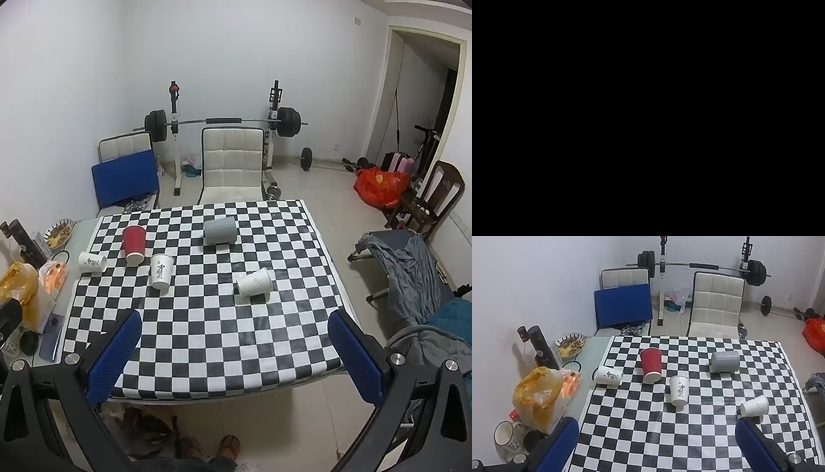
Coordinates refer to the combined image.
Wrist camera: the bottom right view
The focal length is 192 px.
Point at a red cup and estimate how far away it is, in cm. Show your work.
Position in the image: (651, 364)
Endpoints: (650, 347), (652, 383)
Size in pixels = √((652 - 650)² + (383 - 347)²) = 36 px
Actual size ≈ 13.8 cm
Depth = focal length × actual size / size in pixels = 192 × 13.8 / 36 = 73.6 cm
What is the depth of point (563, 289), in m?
0.93
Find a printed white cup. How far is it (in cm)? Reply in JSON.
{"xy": [609, 375], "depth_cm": 68.5}
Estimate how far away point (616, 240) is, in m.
1.75
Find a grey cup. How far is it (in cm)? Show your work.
Position in the image: (725, 361)
Endpoints: (724, 351), (724, 373)
Size in pixels = 373 - 351 = 22 px
Actual size ≈ 8.6 cm
Depth = focal length × actual size / size in pixels = 192 × 8.6 / 22 = 75.1 cm
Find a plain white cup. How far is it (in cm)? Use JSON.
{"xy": [754, 406], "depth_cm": 57.2}
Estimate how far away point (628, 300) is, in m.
1.44
